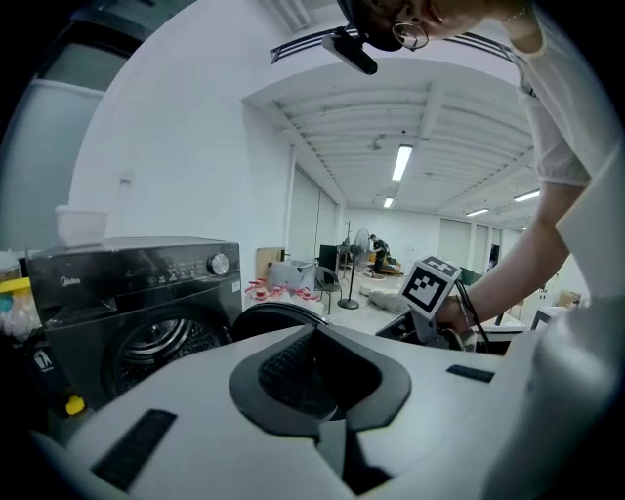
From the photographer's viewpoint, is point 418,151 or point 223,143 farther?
point 418,151

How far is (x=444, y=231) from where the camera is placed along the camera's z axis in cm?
472.8

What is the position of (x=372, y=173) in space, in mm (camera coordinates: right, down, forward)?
(1416, -1826, 3022)

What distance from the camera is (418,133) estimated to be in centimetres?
149.1

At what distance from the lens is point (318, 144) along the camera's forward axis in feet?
7.514

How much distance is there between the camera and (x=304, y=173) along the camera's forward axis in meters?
2.800

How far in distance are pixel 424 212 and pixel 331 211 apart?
3.822 m

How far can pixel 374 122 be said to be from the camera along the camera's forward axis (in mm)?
1543

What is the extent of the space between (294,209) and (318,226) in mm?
1281

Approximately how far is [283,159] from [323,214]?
7.400 feet

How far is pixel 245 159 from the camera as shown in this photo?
1.374m

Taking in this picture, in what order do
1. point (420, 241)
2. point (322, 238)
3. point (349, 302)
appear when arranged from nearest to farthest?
1. point (349, 302)
2. point (322, 238)
3. point (420, 241)

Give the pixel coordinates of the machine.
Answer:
(147, 304)

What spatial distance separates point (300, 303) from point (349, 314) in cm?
131.8

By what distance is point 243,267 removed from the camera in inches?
63.59

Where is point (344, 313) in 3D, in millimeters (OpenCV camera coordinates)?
(516, 974, 2175)

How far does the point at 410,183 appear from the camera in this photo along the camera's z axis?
301.7cm

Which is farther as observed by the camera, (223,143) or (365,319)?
(365,319)
